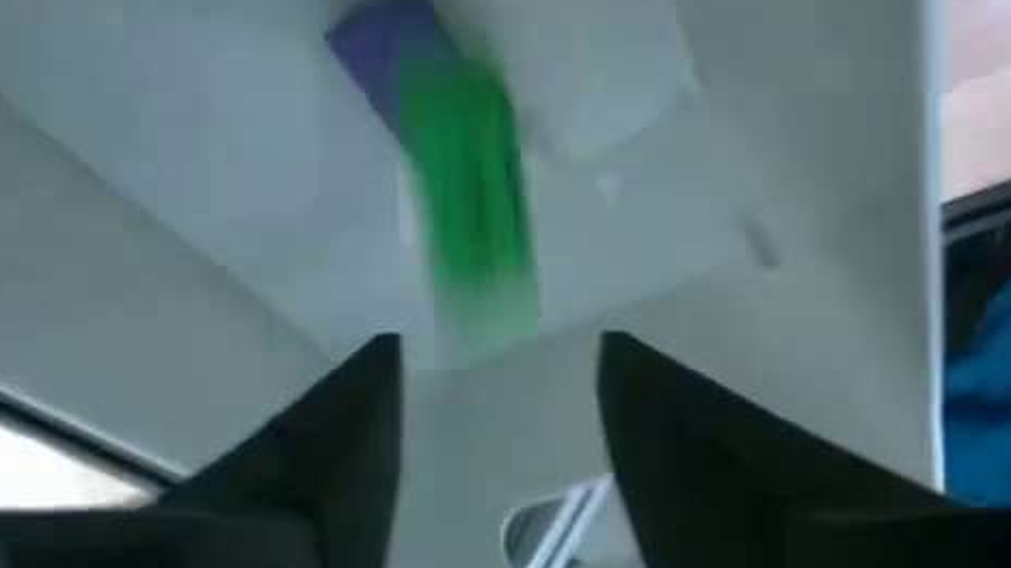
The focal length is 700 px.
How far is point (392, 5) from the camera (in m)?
0.137
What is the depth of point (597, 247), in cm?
19.7
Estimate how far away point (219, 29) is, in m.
0.139
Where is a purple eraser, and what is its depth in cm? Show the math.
Location: (394, 26)
Edge pixels: (357, 82), (440, 24)
Span in pixels = sqrt((440 - 357)**2 + (82 - 24)**2) = 101 px
Actual span ~ 2.1 cm
Depth = focal length * actual span / span in pixels = 700 * 2.1 / 101 = 14.6 cm
